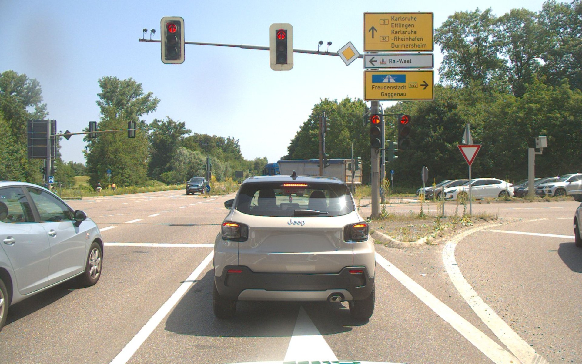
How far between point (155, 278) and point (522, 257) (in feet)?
23.3

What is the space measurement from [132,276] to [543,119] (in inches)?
2092

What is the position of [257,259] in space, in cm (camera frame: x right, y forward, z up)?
(-38, 487, -76)

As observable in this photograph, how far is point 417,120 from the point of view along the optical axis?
57.9 meters

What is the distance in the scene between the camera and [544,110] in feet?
164

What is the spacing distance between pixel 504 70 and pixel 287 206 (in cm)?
7489

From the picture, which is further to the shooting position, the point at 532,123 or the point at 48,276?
the point at 532,123

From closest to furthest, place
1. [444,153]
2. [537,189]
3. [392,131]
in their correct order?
[537,189]
[444,153]
[392,131]

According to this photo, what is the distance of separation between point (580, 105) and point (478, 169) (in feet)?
36.5

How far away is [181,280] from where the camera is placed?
732cm

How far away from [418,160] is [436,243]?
148ft

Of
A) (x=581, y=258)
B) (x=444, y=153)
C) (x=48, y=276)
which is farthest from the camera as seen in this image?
(x=444, y=153)

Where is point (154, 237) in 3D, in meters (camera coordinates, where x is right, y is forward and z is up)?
(-3.63, 12.53, -1.43)

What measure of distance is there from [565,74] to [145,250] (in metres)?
65.7

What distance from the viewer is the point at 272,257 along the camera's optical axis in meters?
4.87

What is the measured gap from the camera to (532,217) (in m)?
18.5

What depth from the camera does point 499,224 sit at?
634 inches

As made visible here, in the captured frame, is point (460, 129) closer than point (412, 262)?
No

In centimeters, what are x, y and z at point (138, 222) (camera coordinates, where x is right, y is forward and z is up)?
(-547, 1702, -143)

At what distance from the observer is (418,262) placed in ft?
30.0

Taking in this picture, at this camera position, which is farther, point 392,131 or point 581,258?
point 392,131

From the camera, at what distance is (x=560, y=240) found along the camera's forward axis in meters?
12.5

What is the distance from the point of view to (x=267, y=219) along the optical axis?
16.2 ft
